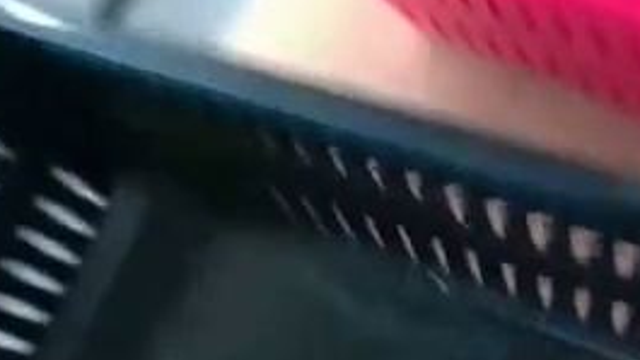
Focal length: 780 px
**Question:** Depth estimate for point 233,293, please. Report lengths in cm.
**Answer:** 33.9 cm

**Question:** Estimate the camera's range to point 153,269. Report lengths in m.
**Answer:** 0.356 m

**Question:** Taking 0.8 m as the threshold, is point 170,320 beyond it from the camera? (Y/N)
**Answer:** N

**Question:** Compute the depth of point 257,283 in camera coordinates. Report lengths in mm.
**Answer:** 336 mm

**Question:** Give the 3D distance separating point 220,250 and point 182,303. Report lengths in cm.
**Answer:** 2.8 cm

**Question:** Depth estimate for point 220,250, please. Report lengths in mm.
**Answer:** 347 mm

